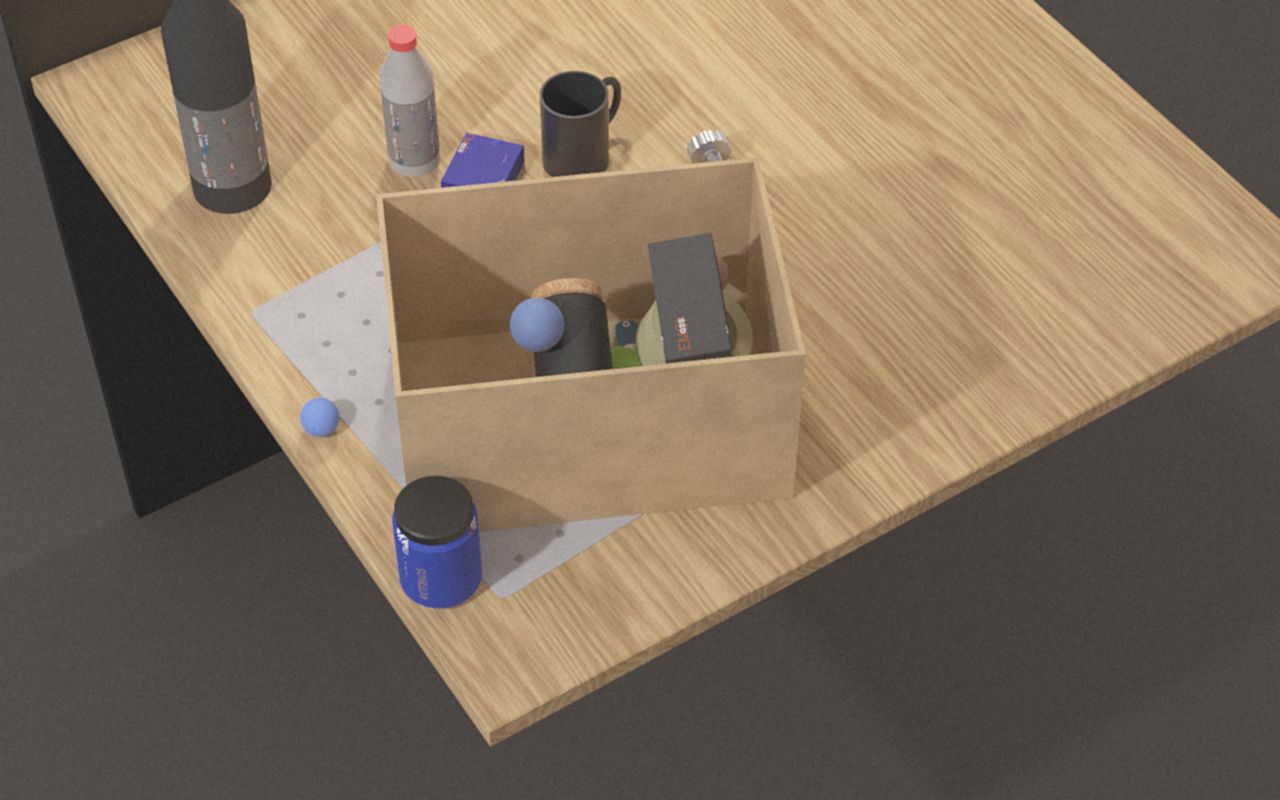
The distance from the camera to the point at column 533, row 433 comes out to 2.23 m.
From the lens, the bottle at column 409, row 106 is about 2.57 m away.
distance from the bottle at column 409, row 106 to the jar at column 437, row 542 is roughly 0.59 m
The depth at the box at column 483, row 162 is 2.63 m.
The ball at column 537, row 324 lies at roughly 2.26 m from the camera.
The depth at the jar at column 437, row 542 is 2.19 m.
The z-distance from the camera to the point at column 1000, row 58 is 2.78 m.
